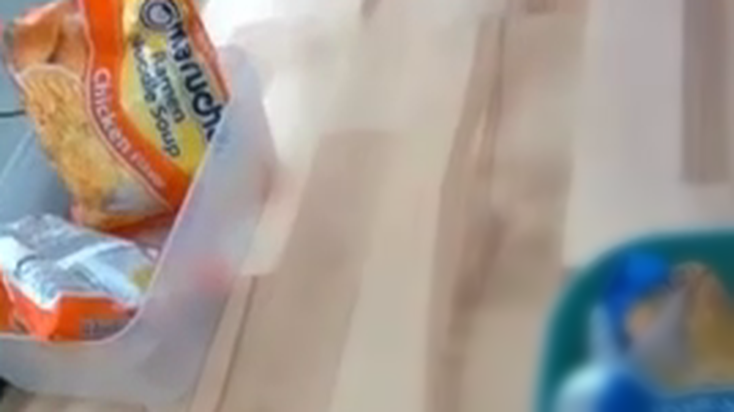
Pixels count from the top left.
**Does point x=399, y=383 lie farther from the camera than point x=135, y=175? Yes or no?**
No.

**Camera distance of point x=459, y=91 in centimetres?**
49.0 centimetres.

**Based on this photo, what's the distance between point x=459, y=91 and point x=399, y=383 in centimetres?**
17.8 centimetres.

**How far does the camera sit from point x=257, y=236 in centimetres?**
46.0 centimetres.

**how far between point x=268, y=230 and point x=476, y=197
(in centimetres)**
10.4 centimetres.

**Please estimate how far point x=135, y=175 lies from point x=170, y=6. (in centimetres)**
9.2 centimetres.

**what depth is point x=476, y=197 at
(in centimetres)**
43.6 centimetres.

